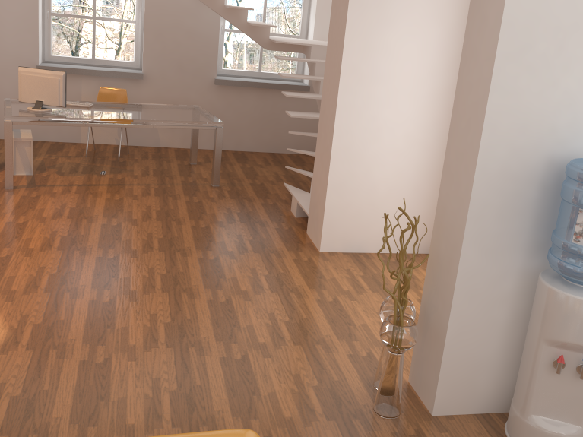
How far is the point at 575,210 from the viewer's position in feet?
10.2

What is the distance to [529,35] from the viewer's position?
3120 millimetres

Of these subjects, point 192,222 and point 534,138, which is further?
point 192,222

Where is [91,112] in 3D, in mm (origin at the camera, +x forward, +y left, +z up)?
(7194, 2139, 1132)

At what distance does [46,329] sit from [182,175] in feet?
13.2

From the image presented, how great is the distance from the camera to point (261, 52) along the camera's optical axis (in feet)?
31.3

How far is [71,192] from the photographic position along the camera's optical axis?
692cm

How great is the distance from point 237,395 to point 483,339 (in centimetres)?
136

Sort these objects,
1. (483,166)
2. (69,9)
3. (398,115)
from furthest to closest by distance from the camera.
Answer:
(69,9), (398,115), (483,166)

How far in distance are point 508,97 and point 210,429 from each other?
218 centimetres

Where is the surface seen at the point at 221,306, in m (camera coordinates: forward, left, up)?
(4.74, 0.49, -0.61)

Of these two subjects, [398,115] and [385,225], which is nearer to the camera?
[385,225]

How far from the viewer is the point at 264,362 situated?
4.08 meters

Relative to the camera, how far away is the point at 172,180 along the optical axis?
774cm

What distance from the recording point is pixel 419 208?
6042mm

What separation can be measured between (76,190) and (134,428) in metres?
4.16

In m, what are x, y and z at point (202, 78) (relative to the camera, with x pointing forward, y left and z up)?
(9.15, 1.21, 1.91)

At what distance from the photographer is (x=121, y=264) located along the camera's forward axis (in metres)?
5.27

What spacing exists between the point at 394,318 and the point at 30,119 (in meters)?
4.71

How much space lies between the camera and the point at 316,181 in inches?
241

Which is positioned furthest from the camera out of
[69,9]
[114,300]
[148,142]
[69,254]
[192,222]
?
[69,9]

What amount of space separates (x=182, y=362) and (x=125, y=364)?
1.06ft

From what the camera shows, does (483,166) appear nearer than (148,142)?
Yes
